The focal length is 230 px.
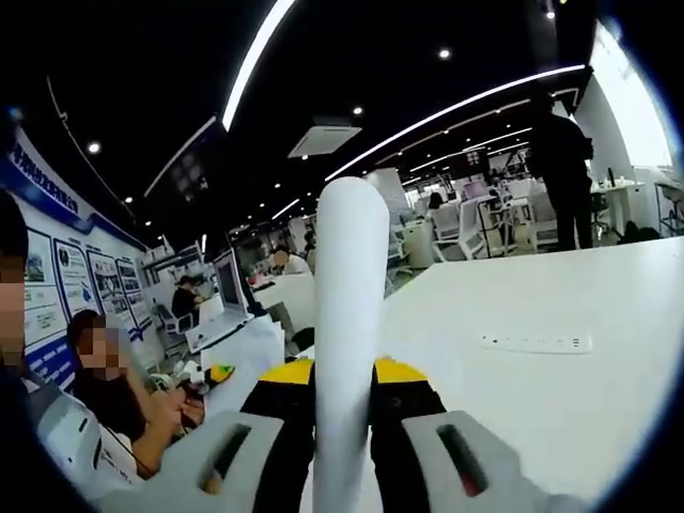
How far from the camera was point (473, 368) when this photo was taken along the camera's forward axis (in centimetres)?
34.6

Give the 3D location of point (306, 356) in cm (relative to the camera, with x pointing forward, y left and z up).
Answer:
(63.1, 10.9, -29.5)

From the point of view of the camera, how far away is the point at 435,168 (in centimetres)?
500.0

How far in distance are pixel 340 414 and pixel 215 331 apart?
0.769 m

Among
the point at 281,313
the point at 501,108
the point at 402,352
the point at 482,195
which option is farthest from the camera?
the point at 501,108

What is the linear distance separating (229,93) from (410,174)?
15.981 ft

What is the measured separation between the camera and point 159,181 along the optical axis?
68.1cm

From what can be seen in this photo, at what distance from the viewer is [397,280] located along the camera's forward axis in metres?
3.482

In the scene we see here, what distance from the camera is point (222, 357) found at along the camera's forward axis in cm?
36.1

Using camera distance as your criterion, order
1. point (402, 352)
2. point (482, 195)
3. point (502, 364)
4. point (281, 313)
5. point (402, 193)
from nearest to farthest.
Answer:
point (502, 364), point (402, 352), point (281, 313), point (482, 195), point (402, 193)

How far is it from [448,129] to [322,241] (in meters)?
5.641

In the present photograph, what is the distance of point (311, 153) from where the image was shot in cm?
352.0

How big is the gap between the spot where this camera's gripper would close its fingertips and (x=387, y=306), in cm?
71.8

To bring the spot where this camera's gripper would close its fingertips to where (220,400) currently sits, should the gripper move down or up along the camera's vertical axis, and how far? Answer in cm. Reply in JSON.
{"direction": "down", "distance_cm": 19.9}

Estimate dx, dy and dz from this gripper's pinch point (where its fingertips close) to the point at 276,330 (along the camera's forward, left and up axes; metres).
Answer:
(0.237, 0.126, -0.069)

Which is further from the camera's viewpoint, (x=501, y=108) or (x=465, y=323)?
(x=501, y=108)

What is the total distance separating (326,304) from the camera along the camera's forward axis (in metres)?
0.083

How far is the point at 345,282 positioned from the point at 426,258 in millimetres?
3631

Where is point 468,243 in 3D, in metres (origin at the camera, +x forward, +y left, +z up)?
(1.943, -1.229, 0.156)

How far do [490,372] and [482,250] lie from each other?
2242mm

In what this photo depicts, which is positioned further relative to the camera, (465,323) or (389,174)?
(389,174)

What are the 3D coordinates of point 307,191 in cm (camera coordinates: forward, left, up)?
(521.8, 84.5, 162.5)

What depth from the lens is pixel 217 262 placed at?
35.07 inches

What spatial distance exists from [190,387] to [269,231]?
16.378 ft

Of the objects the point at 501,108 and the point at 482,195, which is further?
the point at 501,108

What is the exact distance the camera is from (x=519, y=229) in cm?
295.7

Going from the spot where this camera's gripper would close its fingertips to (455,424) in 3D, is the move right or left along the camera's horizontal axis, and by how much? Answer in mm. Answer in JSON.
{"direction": "right", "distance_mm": 25}
